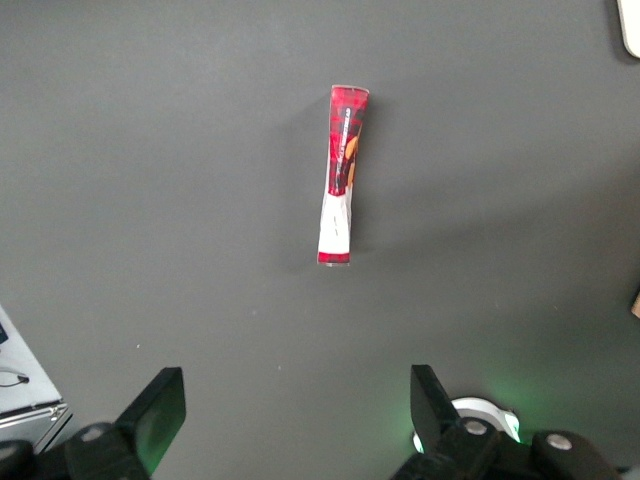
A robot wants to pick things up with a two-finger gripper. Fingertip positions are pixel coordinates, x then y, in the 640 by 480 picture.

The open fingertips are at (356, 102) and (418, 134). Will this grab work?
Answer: No

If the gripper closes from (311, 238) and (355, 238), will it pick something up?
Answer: No

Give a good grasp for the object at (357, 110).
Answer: [[317, 178], [354, 181]]

